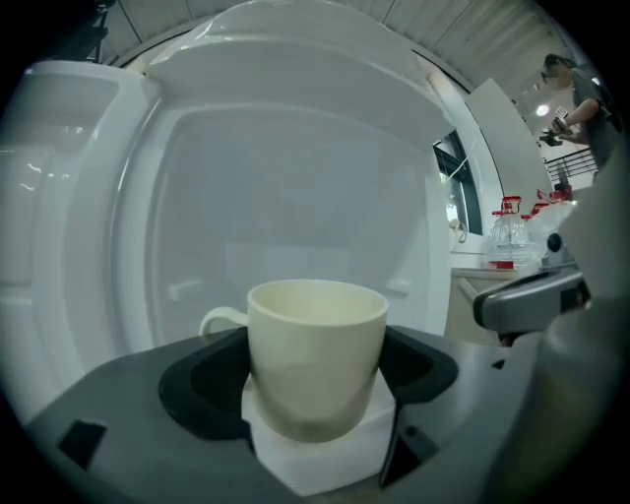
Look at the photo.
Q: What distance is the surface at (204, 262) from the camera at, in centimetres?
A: The depth is 22.0cm.
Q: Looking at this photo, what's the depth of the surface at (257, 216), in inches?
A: 9.1in or so.
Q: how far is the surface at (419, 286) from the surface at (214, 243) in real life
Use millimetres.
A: Around 295mm, point to point.
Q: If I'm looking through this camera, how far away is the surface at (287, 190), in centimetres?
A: Maybe 22.6cm.
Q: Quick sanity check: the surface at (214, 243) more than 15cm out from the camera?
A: Yes
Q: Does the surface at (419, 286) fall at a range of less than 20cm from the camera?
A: Yes
